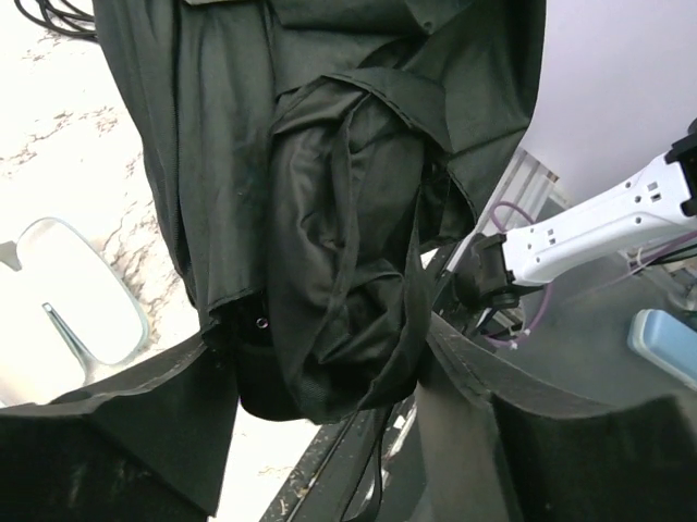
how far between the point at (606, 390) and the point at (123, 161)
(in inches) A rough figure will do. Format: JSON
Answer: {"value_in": 31}
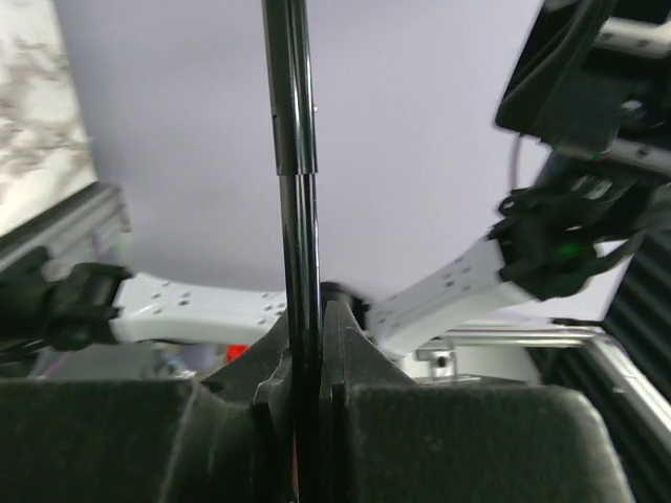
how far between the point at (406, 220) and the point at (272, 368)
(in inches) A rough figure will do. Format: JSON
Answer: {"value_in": 26}
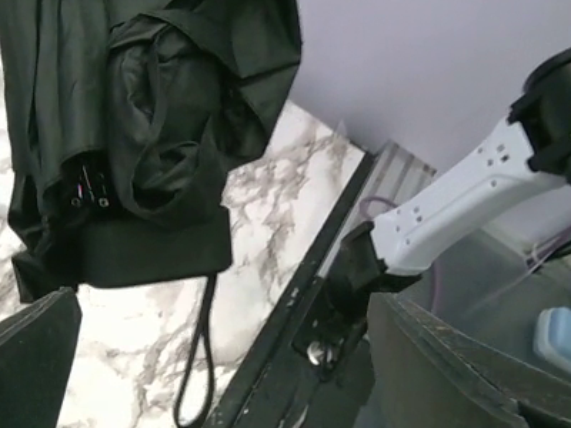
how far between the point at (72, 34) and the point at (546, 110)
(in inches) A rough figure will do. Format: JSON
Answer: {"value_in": 15}
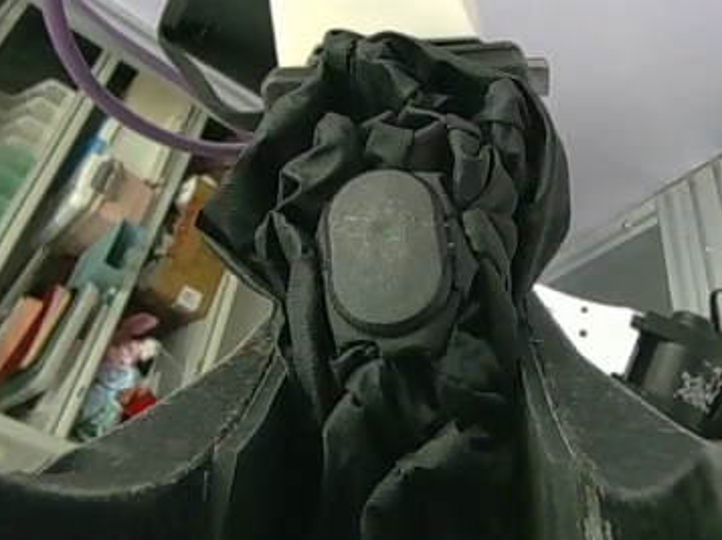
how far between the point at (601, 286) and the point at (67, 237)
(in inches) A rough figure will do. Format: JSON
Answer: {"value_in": 71}
